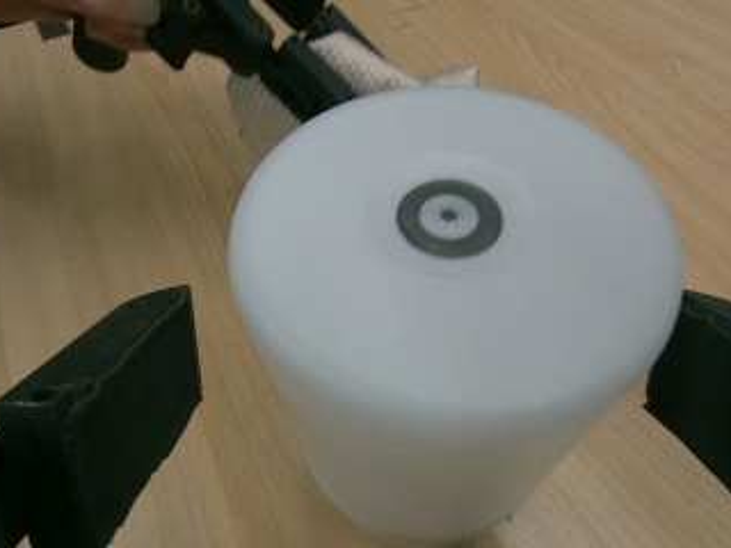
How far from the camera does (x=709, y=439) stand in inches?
2.70

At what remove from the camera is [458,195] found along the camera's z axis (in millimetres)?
95

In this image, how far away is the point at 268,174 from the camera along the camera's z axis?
0.10m

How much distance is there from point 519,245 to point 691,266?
0.606 ft

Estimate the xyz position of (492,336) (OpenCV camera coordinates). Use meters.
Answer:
(0.020, 0.010, 0.077)

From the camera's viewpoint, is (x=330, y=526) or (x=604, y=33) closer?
(x=330, y=526)

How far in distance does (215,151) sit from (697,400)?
0.903 feet

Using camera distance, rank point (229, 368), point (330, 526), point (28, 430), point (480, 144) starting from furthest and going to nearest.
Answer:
point (229, 368) > point (330, 526) > point (480, 144) > point (28, 430)

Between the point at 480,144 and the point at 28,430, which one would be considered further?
the point at 480,144

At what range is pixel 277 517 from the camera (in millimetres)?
174

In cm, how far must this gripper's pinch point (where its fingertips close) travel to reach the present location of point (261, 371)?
11.5

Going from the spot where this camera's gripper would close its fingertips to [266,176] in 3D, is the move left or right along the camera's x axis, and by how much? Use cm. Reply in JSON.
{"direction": "left", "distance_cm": 3.2}

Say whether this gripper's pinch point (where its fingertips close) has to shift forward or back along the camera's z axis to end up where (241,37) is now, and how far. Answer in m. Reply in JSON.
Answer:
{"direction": "forward", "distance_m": 0.048}

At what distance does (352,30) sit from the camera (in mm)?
185

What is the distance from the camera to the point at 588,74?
0.32 metres

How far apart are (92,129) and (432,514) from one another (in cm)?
30.7

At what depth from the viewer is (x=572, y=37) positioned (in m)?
0.34

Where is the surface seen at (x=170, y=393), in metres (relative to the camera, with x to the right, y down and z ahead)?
(-0.031, 0.019, 0.079)

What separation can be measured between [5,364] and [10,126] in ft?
0.59

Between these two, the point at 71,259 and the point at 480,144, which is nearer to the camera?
the point at 480,144

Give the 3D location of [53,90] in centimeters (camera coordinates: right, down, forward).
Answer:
(-21.1, -12.5, 34.0)

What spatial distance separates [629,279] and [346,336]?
0.05m

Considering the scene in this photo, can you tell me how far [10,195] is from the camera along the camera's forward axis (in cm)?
28.1

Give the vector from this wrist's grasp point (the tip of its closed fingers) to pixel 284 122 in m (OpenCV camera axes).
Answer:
(-0.041, -0.062, 0.069)

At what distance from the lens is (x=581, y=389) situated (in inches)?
2.83

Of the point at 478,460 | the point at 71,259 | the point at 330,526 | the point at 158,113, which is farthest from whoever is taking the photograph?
the point at 158,113
